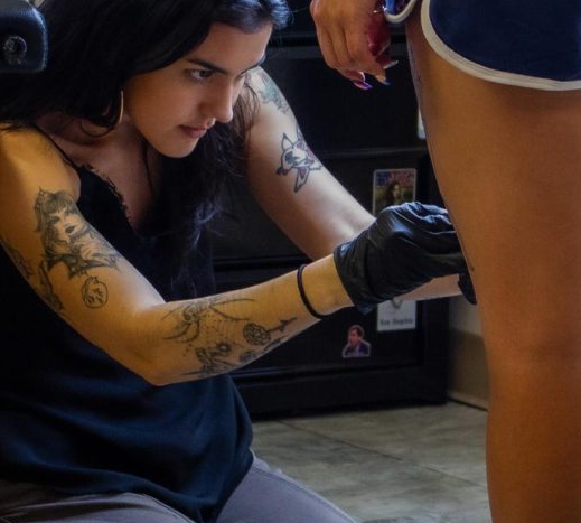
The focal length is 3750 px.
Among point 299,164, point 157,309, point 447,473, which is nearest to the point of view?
point 157,309

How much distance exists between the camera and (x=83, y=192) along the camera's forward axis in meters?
3.56

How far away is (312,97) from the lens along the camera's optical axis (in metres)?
5.79

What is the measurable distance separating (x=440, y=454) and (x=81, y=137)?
6.62 feet

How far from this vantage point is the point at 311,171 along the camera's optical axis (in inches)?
149

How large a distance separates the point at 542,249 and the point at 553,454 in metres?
0.16

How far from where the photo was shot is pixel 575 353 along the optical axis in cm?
273

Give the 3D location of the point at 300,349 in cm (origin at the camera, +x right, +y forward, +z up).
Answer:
(2, 590, -14)

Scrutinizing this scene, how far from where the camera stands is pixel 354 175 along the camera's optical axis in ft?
19.3

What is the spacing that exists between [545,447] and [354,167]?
317 centimetres

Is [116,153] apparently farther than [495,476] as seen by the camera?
Yes

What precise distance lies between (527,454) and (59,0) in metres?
1.00

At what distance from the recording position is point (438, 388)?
20.2 feet

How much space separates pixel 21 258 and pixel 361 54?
27.8 inches

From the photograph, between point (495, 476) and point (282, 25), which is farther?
point (282, 25)

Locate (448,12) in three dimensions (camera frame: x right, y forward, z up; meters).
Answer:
(0.11, 2.62, 0.17)

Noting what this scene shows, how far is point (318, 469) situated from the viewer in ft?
17.5

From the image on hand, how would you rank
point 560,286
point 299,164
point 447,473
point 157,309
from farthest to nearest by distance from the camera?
1. point 447,473
2. point 299,164
3. point 157,309
4. point 560,286

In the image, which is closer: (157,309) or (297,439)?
(157,309)

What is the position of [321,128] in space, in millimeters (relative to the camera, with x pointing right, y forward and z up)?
(49, 5821, 207)

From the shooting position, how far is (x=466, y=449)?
555cm

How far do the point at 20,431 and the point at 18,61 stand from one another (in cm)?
59

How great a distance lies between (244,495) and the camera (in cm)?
384
